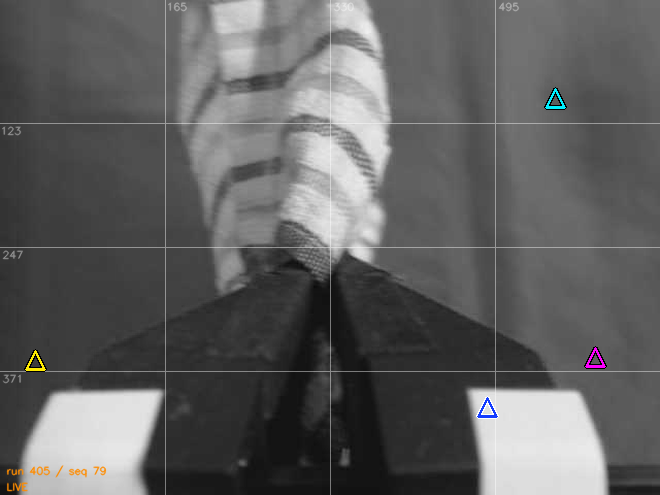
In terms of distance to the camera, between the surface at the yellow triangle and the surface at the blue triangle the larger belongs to the surface at the yellow triangle.
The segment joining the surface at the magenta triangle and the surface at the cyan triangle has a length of 174 mm.
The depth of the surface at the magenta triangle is 403 mm.
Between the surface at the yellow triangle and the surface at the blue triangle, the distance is 391 mm.
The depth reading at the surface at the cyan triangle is 445 mm.
